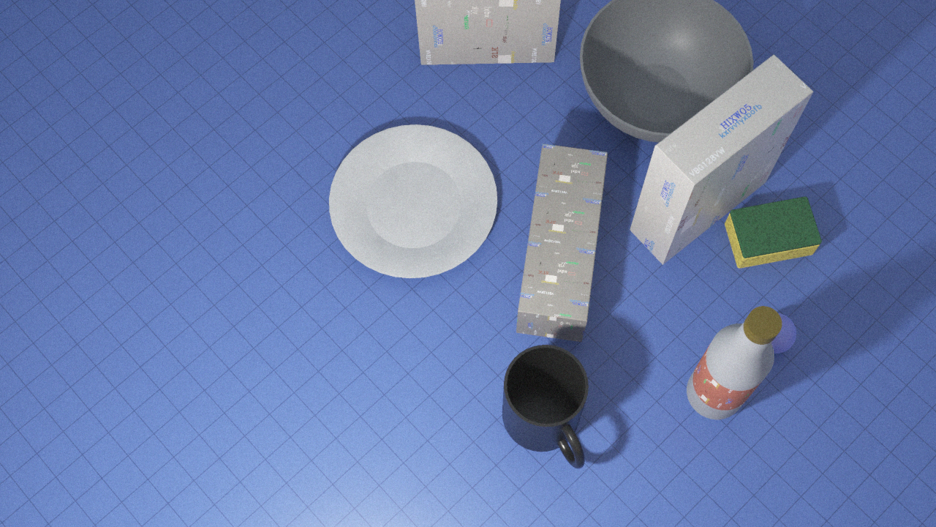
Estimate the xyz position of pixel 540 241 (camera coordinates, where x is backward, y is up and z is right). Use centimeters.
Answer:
(-119.9, 2.3, 7.5)

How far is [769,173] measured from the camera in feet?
4.181

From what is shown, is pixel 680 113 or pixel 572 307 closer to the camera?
pixel 572 307

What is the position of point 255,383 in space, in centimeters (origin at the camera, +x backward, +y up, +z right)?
(-122.1, -12.8, -22.6)

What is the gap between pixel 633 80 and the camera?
1.344 meters

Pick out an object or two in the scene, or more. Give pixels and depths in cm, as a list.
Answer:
- mug (545, 400): 120.6 cm
- bottle (734, 364): 105.5 cm

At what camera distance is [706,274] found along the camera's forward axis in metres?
1.259

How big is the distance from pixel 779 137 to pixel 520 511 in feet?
1.515

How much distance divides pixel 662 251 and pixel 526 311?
6.93 inches

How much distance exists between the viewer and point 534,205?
47.79 inches

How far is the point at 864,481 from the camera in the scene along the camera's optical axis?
3.852 feet

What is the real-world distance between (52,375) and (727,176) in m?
0.738

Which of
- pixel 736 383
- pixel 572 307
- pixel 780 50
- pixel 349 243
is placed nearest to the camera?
pixel 736 383

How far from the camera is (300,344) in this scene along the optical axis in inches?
48.67

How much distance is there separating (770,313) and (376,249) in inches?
17.90

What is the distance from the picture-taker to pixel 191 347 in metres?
1.237

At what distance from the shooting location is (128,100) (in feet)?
4.425

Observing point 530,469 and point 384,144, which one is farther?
point 384,144
